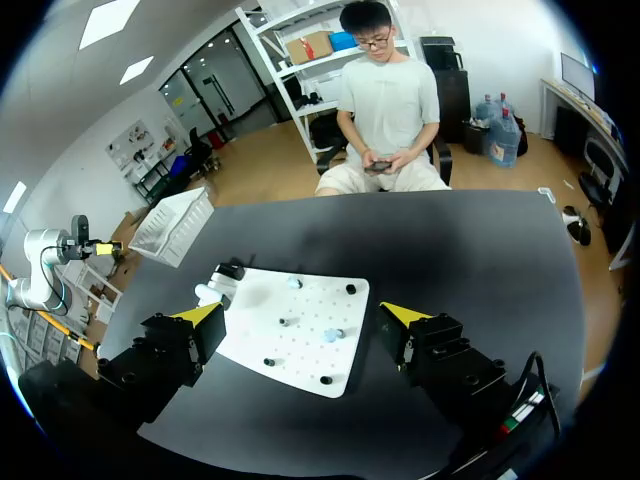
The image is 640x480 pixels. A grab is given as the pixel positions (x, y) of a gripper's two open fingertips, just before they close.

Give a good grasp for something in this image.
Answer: [[228, 284], [238, 264]]

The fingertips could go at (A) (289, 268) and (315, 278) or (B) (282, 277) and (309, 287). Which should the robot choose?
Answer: B

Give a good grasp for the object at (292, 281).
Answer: [[284, 278], [306, 287]]

